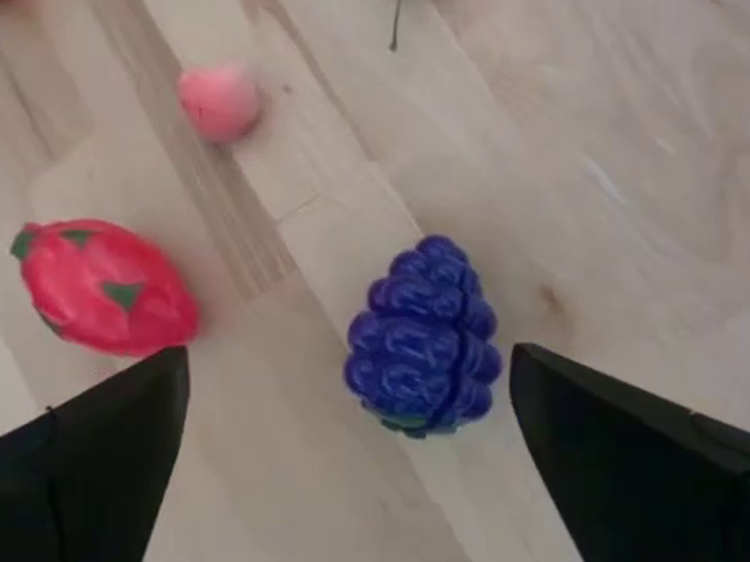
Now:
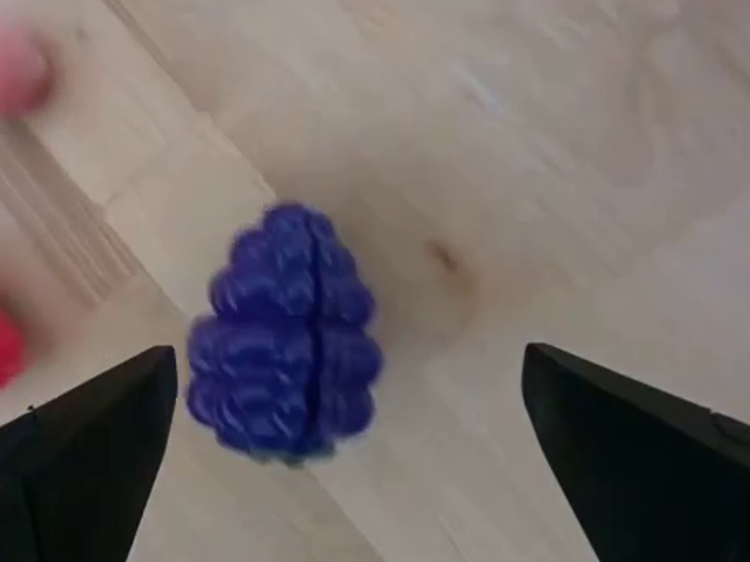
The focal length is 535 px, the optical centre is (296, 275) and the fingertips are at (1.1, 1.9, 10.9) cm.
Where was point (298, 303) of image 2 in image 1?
[447, 309]
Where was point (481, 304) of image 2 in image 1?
[577, 339]
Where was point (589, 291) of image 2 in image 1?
[670, 341]
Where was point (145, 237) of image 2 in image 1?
[307, 249]
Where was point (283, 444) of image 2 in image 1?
[426, 412]
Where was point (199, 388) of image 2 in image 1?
[358, 362]
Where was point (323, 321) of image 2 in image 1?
[463, 326]
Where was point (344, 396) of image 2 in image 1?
[476, 386]
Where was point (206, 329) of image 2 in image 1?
[366, 320]
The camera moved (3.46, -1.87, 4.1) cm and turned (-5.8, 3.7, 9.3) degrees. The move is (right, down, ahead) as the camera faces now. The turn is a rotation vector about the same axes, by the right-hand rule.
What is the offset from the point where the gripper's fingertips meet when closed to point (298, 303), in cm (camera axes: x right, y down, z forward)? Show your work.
In image 1: (447, 309)
Lens distortion: small
With the camera's turn undone = (447, 309) rotated by (5.8, -3.7, -9.3) degrees = (410, 233)
Disparity in x = 410 - 298 = 112 px
Pixels from centre = 410 - 296 = 114 px
Depth = (focal length * move right - pixels from centre * move ahead) / disparity = (535 * 3.46 - 114 * 4.1) / 112 = (1851.1 - 467.4) / 112 = 1383.7 / 112 = 12.4 cm
Right of the camera = (x - centre x) * depth / focal length = (298 - 296) * 12.4 / 535 = 0.0 cm
Down from the camera = (y - centre y) * depth / focal length = (303 - 275) * 12.4 / 535 = 0.6 cm
From the fingertips = (right, down, depth) - fingertips = (0.0, 0.6, 12.4) - (1.1, 1.9, 10.9) = (-1.1, -1.3, 1.5) cm
Would the fingertips close on that exact spot? no
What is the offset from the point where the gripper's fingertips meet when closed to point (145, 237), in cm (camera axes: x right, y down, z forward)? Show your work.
In image 1: (307, 249)
Lens distortion: small
With the camera's turn undone = (307, 249) rotated by (5.8, -3.7, -9.3) degrees = (264, 196)
Disparity in x = 264 - 145 = 119 px
Pixels from centre = 264 - 296 = -32 px
Depth = (focal length * move right - pixels from centre * move ahead) / disparity = (535 * 3.46 - (-32) * 4.1) / 119 = (1851.1 - (-131.2)) / 119 = 1982.3 / 119 = 16.7 cm
Right of the camera = (x - centre x) * depth / focal length = (145 - 296) * 16.7 / 535 = -4.7 cm
Down from the camera = (y - centre y) * depth / focal length = (237 - 275) * 16.7 / 535 = -1.2 cm
From the fingertips = (right, down, depth) - fingertips = (-4.7, -1.2, 16.7) - (1.1, 1.9, 10.9) = (-5.8, -3.1, 5.8) cm
Would the fingertips close on that exact spot? no
